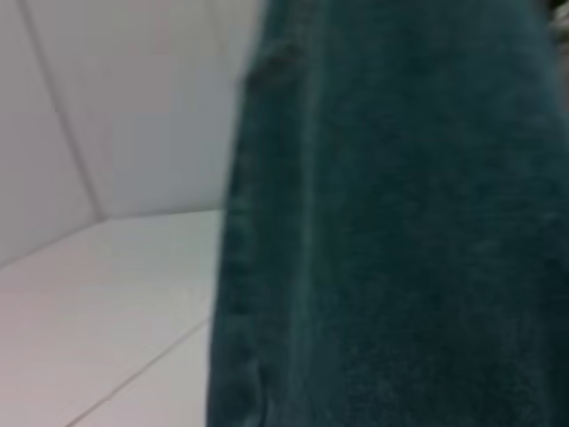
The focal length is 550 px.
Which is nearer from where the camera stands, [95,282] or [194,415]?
[194,415]

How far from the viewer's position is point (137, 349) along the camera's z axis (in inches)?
17.69

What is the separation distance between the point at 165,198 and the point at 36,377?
48.2 cm

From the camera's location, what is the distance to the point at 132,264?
2.256 ft

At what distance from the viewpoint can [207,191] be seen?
0.858 metres

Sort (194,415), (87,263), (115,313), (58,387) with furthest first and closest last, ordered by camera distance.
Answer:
(87,263) → (115,313) → (58,387) → (194,415)

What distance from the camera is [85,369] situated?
44.2 centimetres

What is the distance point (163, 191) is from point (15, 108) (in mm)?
262

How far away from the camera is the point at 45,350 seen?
0.505 meters

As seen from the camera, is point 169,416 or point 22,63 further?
point 22,63

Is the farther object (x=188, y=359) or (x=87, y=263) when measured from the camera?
(x=87, y=263)

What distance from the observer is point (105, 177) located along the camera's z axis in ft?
3.154

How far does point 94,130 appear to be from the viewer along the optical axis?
925 millimetres

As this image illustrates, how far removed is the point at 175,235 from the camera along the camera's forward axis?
764 millimetres

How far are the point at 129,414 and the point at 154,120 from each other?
57.8 centimetres

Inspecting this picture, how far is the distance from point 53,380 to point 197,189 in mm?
461

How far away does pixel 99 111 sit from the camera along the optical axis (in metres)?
0.902

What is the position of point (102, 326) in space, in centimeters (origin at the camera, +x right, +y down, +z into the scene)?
(-17.3, 10.8, 52.2)

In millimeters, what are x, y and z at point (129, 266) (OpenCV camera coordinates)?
(-193, 66, 683)

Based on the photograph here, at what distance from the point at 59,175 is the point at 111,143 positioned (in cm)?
10.3

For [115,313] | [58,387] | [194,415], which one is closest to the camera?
[194,415]

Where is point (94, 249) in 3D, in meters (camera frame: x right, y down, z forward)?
(-0.281, 0.054, 0.815)

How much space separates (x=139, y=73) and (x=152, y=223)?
0.760 ft
